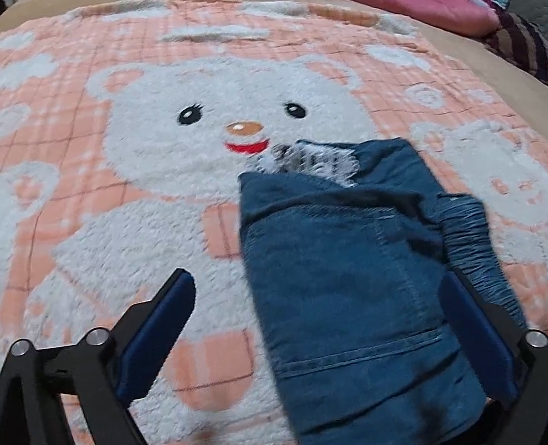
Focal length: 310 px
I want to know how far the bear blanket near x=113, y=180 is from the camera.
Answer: Around 234 mm.
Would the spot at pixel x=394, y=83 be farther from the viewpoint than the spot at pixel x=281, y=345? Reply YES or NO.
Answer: YES.
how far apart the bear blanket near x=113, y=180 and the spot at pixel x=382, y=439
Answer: Around 255 mm.
